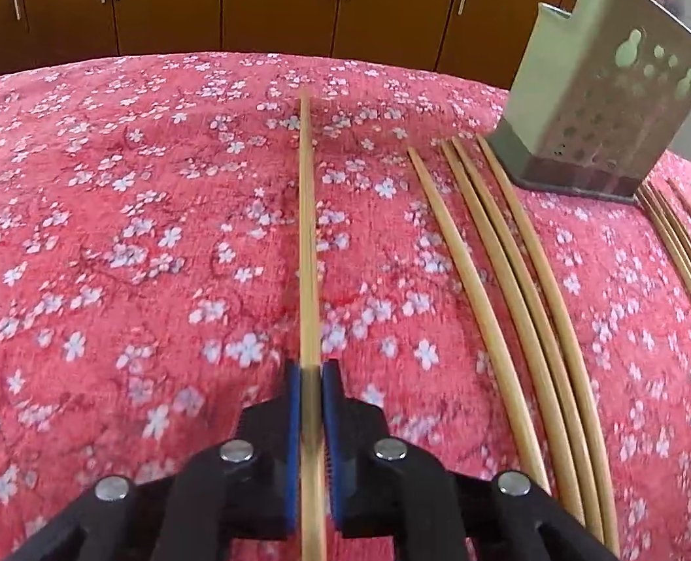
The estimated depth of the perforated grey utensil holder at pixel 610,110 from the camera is 7.2 in.
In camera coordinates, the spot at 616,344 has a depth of 6.4 in.
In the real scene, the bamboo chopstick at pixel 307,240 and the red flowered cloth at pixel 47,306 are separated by 4.3 in, point to point.
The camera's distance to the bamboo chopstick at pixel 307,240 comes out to 6.3 in.
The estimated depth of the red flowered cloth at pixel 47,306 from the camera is 4.9 in.
